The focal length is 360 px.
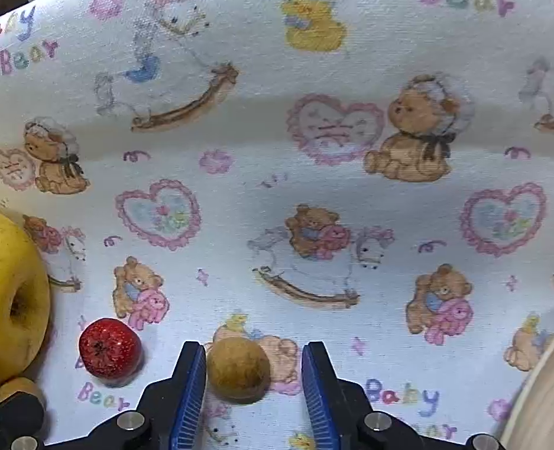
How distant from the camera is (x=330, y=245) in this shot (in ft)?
0.439

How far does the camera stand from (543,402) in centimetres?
9.6

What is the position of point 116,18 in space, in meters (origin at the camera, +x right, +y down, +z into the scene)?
(-0.044, -0.060, 0.084)

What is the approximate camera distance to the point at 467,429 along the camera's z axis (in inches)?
4.26

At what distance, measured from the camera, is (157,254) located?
0.148m

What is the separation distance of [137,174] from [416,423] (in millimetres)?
139

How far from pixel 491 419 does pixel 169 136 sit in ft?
0.518

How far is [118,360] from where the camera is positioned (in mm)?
129

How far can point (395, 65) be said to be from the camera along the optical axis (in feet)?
0.294

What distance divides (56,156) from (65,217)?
34 mm

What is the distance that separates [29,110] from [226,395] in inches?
5.25

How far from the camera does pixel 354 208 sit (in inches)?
4.85

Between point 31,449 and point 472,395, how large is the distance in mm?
149

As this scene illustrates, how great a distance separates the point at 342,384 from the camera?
0.096 meters

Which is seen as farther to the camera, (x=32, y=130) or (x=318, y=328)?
(x=318, y=328)

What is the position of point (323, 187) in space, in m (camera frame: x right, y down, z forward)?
(0.016, -0.013, 0.120)

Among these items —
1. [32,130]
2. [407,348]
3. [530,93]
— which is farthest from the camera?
[407,348]

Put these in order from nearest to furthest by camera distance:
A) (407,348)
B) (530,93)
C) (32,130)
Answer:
(530,93) → (32,130) → (407,348)

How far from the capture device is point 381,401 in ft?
0.404

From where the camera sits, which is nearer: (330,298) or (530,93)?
(530,93)

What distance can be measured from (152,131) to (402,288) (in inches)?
4.31

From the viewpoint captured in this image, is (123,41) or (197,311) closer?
(123,41)

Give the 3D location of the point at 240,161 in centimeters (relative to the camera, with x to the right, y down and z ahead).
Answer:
(-1.2, -2.1, 11.8)
